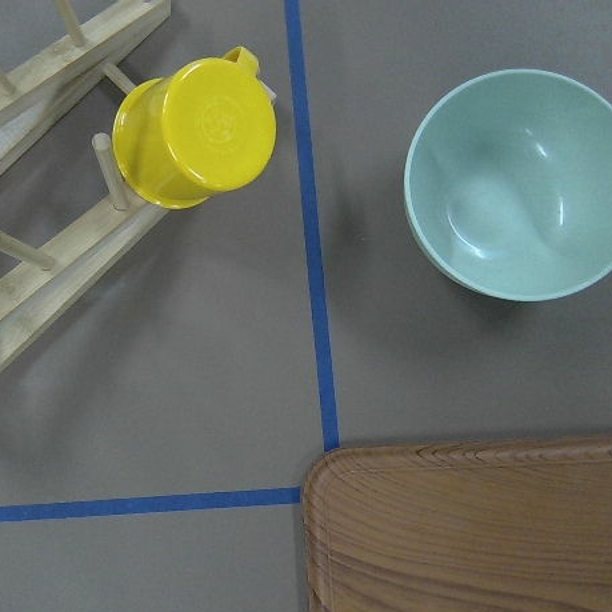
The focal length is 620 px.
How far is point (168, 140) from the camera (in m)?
0.308
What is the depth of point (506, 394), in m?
0.396
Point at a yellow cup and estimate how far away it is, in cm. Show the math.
Position in the image: (195, 127)
Opposite edges: (172, 75), (218, 193)
Size in the image = √((218 − 172)² + (193 − 75)²) = 127 px
Physical size ≈ 6.2 cm
Depth = focal length × physical size ÷ size in the image = 620 × 6.2 ÷ 127 = 30.3 cm
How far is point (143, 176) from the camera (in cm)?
35.5
